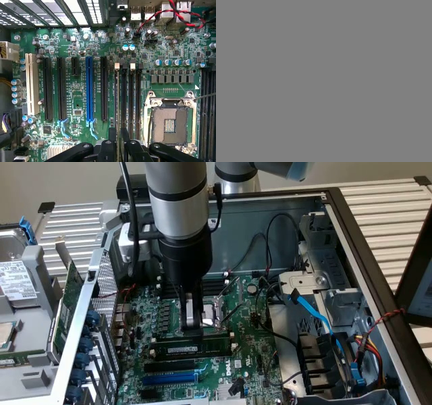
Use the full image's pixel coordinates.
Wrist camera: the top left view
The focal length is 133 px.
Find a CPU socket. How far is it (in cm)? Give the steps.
Position in the image: (170, 124)
Edge pixels: (152, 125), (186, 126)
Span in pixels = sqrt((186 - 152)^2 + (126 - 125)^2) = 34 px
Real span: about 5.0 cm
Depth = focal length * real span / span in pixels = 133 * 5.0 / 34 = 19.6 cm
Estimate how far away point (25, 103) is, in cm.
19.7
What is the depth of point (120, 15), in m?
0.18
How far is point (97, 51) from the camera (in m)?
0.19
